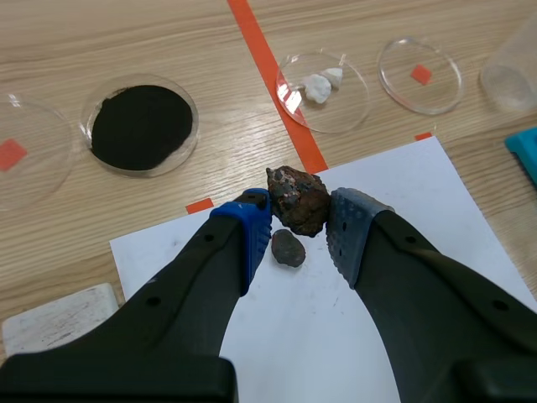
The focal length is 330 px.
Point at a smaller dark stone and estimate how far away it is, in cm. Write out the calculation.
Location: (287, 248)
Opposite edges: (276, 260), (297, 239)
Size in pixels = √((297 - 276)² + (260 - 239)²) = 30 px
Actual size ≈ 2.2 cm
Depth = focal length × actual size / size in pixels = 330 × 2.2 / 30 = 24.2 cm
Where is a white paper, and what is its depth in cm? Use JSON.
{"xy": [411, 180], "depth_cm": 29.1}
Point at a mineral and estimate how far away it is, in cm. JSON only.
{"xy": [298, 201], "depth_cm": 14.3}
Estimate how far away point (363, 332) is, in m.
0.238
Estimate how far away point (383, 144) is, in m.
0.299
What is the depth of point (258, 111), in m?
0.288
